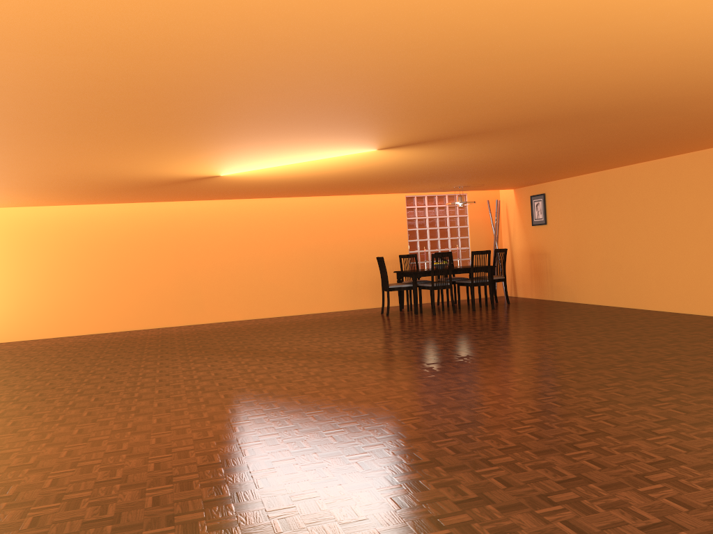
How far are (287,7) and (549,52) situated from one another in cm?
125

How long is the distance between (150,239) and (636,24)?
24.1 feet

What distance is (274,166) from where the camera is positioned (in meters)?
5.58

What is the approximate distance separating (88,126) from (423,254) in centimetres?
681

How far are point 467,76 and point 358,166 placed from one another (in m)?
3.00

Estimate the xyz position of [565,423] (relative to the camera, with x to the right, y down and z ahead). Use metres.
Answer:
(1.02, 0.77, 3.03)

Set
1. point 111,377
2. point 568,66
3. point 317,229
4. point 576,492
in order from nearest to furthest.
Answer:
point 576,492 → point 568,66 → point 111,377 → point 317,229

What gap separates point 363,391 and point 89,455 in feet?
5.48

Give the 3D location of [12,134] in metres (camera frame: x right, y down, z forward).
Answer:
(-2.00, -0.77, 3.60)

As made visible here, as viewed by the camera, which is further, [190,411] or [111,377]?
[111,377]

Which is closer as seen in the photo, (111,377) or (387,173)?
(111,377)

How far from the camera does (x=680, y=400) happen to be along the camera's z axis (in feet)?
10.8

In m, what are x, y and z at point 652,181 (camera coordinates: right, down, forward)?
(3.36, -0.98, 7.00)

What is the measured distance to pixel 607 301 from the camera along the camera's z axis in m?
7.86

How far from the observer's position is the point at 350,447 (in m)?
2.87

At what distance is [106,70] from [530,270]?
7.90m

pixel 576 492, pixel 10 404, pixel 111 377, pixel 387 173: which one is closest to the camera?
pixel 576 492

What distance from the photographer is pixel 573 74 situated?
3.05 meters

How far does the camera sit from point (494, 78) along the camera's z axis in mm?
3030

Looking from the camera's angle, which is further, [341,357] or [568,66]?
[341,357]

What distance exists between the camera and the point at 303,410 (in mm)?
3592

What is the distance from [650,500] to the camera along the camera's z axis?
2101mm

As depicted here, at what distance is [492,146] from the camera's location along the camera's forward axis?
205 inches
